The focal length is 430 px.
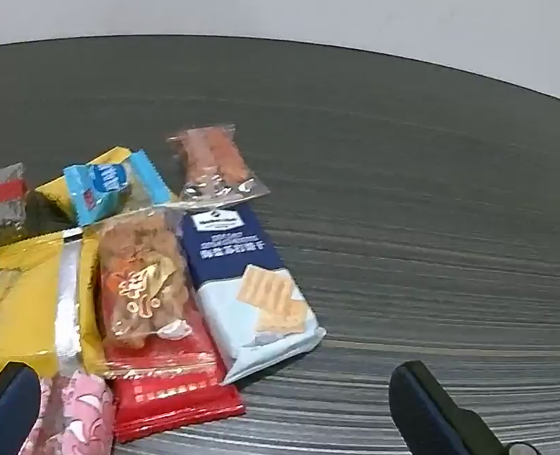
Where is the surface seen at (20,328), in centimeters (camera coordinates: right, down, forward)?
(-13.2, 5.2, 18.5)

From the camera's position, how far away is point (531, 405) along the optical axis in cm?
20.6

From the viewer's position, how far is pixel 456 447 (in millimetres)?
73

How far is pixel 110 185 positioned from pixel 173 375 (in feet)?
0.38

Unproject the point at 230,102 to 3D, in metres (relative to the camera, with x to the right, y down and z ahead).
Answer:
(-0.043, -0.113, 0.373)

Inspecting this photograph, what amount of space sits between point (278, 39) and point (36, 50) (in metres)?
0.31

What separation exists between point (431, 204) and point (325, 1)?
27.9 centimetres

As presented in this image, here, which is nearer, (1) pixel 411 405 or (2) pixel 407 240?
(1) pixel 411 405

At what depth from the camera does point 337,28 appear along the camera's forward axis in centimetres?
46.2

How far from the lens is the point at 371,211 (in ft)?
0.97

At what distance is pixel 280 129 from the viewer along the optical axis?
1.147 feet

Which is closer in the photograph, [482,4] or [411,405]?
[411,405]

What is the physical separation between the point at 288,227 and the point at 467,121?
0.818ft

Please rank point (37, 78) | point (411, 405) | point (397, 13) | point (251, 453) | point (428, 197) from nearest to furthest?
1. point (411, 405)
2. point (251, 453)
3. point (428, 197)
4. point (37, 78)
5. point (397, 13)

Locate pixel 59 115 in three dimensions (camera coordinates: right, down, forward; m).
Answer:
(-0.202, -0.107, 0.348)

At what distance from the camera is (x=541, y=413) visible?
203mm

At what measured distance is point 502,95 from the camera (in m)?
0.46

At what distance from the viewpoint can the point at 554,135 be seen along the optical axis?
1.362 ft

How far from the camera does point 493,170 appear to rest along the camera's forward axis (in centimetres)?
34.9

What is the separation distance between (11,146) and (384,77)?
380mm

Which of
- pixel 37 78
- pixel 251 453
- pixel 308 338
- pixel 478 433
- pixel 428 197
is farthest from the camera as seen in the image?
pixel 37 78

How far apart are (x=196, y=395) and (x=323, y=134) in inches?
9.45

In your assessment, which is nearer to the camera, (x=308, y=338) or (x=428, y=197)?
(x=308, y=338)
